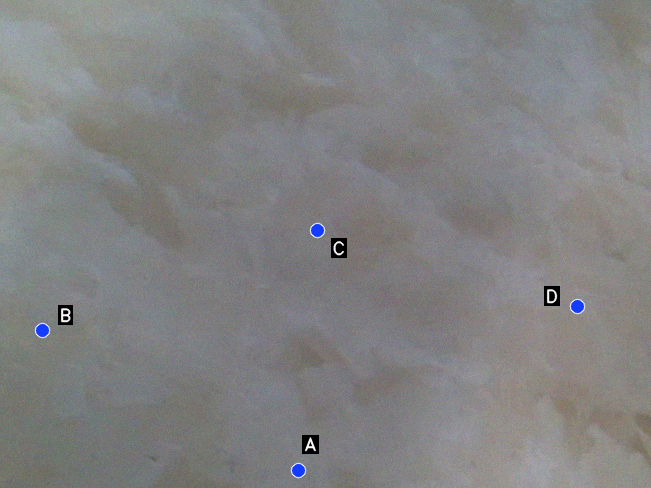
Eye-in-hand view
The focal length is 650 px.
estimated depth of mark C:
0.220 metres.
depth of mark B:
0.175 metres.
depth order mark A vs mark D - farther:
Mark D.
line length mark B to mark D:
0.186 metres.
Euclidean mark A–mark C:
0.079 metres.
